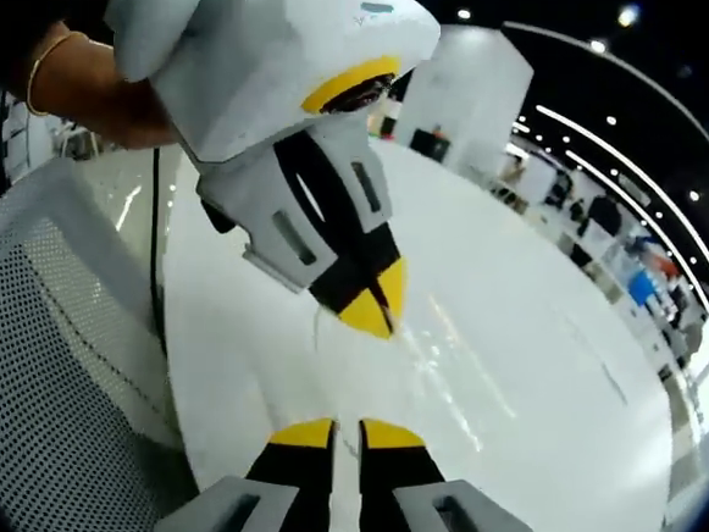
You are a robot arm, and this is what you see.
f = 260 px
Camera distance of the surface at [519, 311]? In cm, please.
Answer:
32.9 centimeters
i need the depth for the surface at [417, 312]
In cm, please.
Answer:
26.1 centimeters
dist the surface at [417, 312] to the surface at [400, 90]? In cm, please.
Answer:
314.8 centimeters
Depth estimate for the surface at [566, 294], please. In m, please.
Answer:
0.468 meters
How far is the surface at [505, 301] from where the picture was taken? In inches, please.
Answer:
13.3 inches
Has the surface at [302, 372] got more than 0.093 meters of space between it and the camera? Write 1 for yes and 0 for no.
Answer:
1
